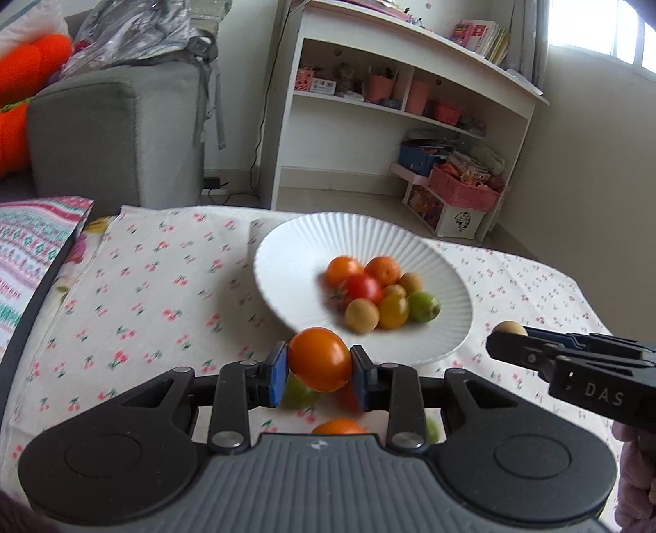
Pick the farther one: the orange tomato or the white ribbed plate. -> white ribbed plate
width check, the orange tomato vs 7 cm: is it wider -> no
